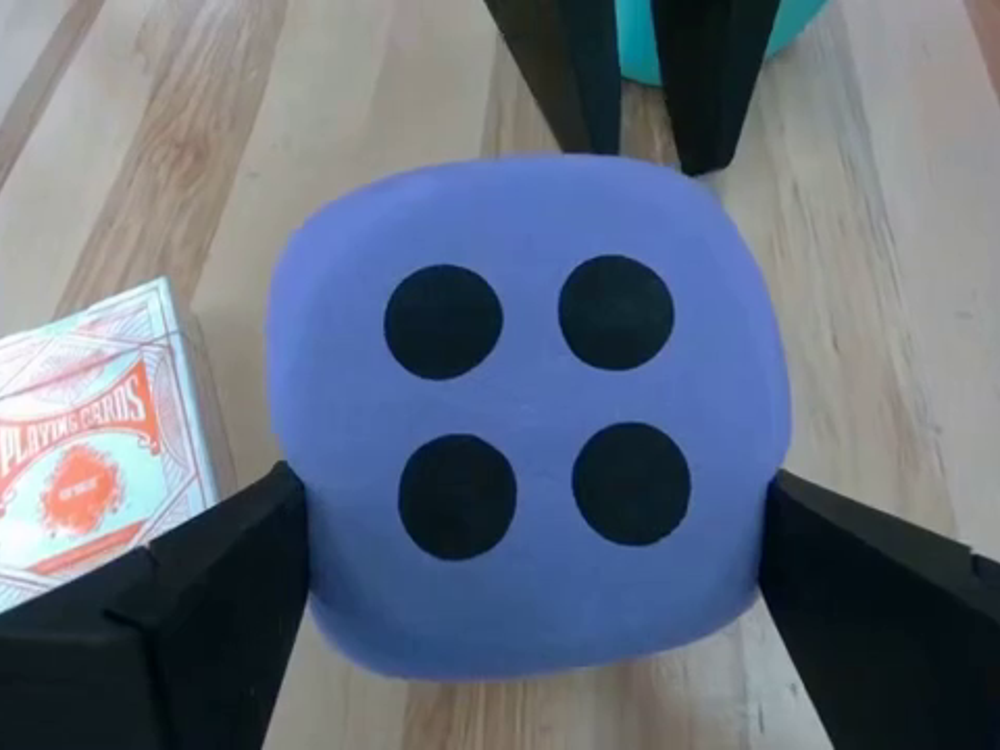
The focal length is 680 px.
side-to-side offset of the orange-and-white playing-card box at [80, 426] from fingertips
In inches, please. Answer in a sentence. In the left-right direction, the orange-and-white playing-card box at [80, 426] is displaced from the claw by 4.5 inches to the left.
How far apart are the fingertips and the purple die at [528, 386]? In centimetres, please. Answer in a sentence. Distance from the claw tips to the purple die at [528, 386] is estimated at 2.1 centimetres.
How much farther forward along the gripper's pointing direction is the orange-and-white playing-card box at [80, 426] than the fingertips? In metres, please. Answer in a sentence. Depth-wise, along the approach, the orange-and-white playing-card box at [80, 426] lies in front of the fingers by 0.068 metres.
